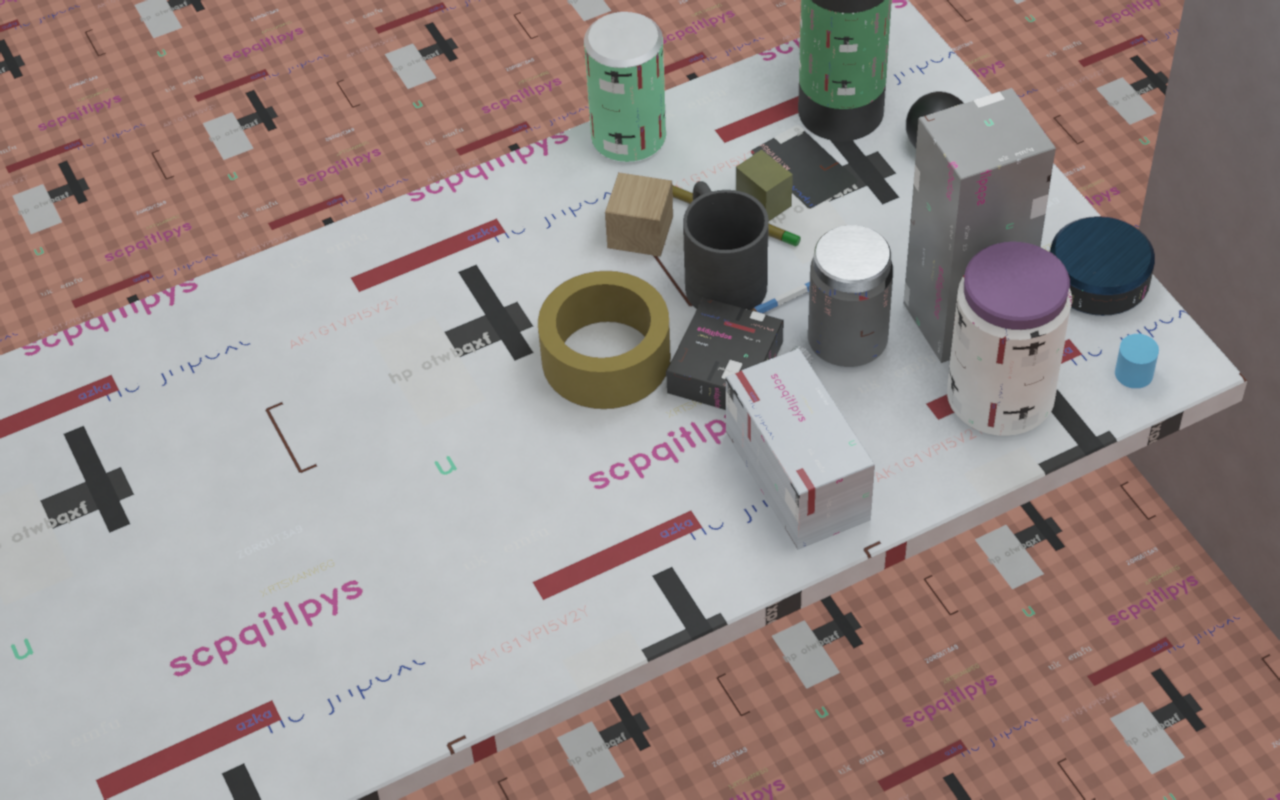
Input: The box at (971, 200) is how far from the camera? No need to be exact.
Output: That's 6 feet.
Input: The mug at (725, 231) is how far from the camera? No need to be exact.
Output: That's 6 feet.
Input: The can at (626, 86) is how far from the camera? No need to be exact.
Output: That's 6 feet.
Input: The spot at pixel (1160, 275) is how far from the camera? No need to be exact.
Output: That's 9 feet.
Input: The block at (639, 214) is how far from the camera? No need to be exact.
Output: That's 6 feet.
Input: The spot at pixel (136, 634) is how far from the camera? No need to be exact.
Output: That's 6 feet.
